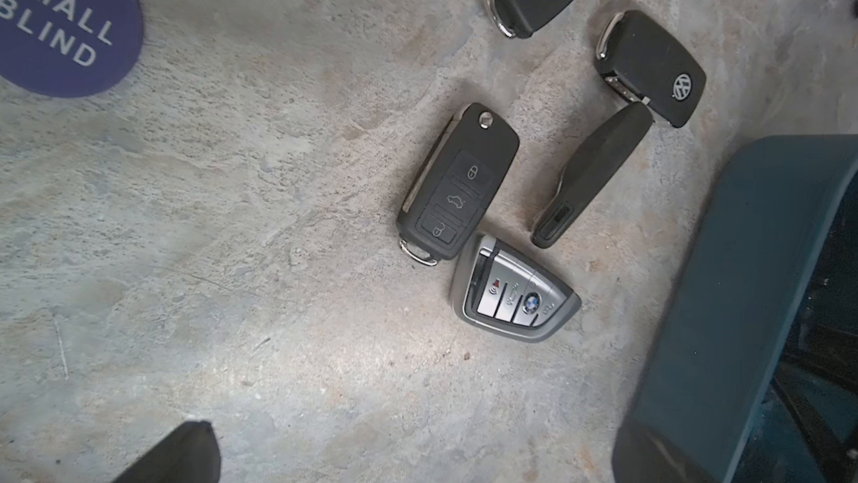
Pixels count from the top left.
**Question:** From this camera angle, which side of the mostly silver fob should you search to find the disc: right or left?
**Answer:** left

**Question:** Looking from the camera, where would a wedge on the disc stop it from drifting sideways into the mostly silver fob, left or right?
**Answer:** right

**Question:** Suppose we store range-from-camera for the mostly silver fob and the disc. Which gets the maximum of the two ranges, the mostly silver fob or the disc?
**Answer:** the mostly silver fob

